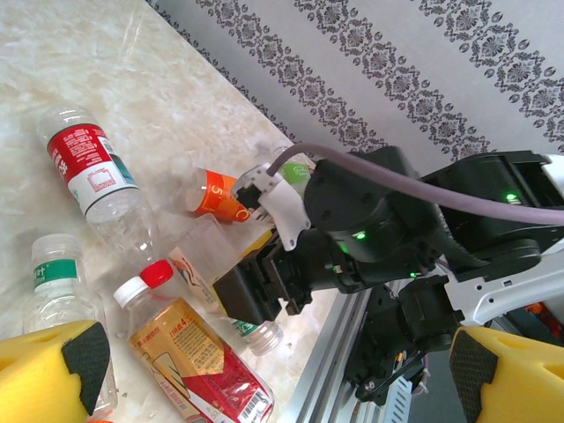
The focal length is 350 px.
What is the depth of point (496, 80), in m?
0.568
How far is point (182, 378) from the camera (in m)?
0.300
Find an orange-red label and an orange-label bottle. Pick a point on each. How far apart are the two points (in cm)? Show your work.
Orange-red label: pixel (218, 202), depth ≈ 44.4 cm
Orange-label bottle: pixel (204, 378), depth ≈ 30.2 cm
Difference in the image plane ≈ 16.0 cm
Depth difference = 44.4 − 30.2 = 14.2 cm
Straight-line distance = √(difference in the image plane² + depth difference²) = √(16.0² + 14.2²) = 21.4 cm
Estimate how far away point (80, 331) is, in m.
0.083
